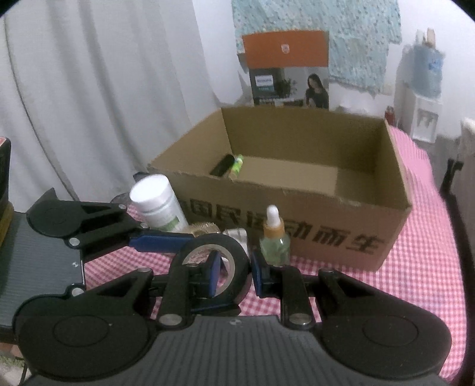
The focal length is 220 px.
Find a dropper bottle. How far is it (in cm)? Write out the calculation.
Position in the image: (275, 237)
Edges: (262, 235), (288, 235)
Apparent size = 288 − 262 = 26 px
Actual size ≈ 2.8 cm
Distance = focal length × actual size ÷ apparent size = 220 × 2.8 ÷ 26 = 23.7 cm
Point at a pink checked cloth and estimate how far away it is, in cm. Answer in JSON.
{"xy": [416, 267], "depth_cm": 21.3}
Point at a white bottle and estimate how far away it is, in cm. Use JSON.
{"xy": [157, 203], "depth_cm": 24.3}
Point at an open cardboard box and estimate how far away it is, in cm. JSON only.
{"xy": [386, 208], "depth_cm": 16.5}
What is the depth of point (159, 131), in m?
1.37
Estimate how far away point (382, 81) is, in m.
1.27
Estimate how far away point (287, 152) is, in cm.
41.7
